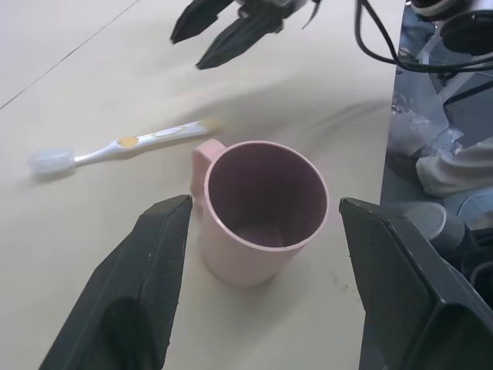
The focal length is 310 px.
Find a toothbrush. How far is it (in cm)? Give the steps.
Pixel: (48, 161)
Endpoints: (29, 165), (218, 130)
Apparent size = √((218 − 29)² + (165 − 130)²) = 192 px
Real size ≈ 18.4 cm
Distance from the camera = focal length × real size ÷ apparent size = 310 × 18.4 ÷ 192 = 29.7 cm
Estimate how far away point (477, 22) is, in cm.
28.5
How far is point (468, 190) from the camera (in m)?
1.035
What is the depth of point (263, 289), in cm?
25.3
